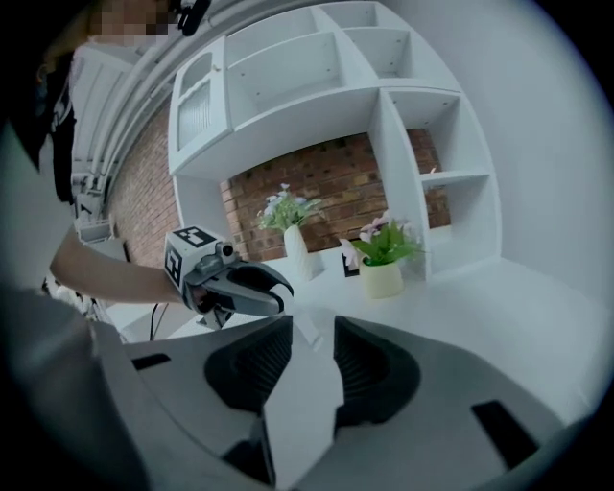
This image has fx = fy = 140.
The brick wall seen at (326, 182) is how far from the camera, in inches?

The brick wall seen at (326, 182) sits about 23.2 inches away.

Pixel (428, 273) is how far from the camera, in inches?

Pixel (428, 273) sits about 11.7 inches away.

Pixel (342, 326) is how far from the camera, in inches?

Pixel (342, 326) sits about 3.6 inches away.

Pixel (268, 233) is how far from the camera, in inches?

Pixel (268, 233) sits about 27.2 inches away.

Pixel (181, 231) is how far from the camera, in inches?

Pixel (181, 231) sits about 6.8 inches away.

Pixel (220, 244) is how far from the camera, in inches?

Pixel (220, 244) sits about 7.8 inches away.

